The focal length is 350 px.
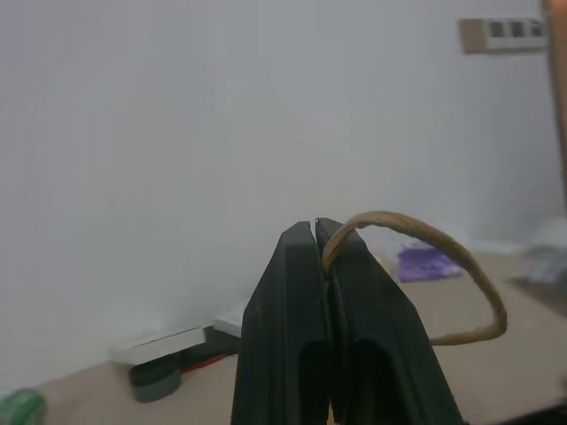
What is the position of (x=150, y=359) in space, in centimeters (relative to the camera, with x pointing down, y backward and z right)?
(19.4, -46.2, -17.7)

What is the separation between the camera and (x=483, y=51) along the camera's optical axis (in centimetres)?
89.6

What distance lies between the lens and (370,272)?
2.65 inches

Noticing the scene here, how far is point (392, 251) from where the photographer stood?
80.1 cm

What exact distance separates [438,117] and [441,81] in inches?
3.51

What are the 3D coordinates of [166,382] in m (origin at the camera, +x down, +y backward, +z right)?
(0.224, -0.457, -0.153)

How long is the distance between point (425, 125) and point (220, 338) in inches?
26.09

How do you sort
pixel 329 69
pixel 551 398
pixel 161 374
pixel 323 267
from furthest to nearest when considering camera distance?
1. pixel 329 69
2. pixel 161 374
3. pixel 551 398
4. pixel 323 267

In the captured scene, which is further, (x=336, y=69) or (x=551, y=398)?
(x=336, y=69)

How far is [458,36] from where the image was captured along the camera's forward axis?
866mm

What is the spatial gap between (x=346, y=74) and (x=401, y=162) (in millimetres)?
235

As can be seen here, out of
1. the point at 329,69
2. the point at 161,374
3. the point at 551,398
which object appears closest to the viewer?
the point at 551,398

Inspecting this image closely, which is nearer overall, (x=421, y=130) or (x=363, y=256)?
(x=363, y=256)

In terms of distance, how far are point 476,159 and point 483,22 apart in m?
0.361

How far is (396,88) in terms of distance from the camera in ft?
2.644

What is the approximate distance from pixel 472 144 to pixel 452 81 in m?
0.166

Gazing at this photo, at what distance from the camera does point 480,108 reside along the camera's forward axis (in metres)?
0.892

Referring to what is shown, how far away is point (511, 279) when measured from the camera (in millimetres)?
588

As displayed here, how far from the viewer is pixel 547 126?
39.10 inches

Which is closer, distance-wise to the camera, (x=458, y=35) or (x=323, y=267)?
(x=323, y=267)

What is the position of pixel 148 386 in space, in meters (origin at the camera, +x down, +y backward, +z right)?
(0.225, -0.449, -0.175)

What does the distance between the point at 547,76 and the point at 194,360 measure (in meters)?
1.184

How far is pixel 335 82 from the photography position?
0.768m
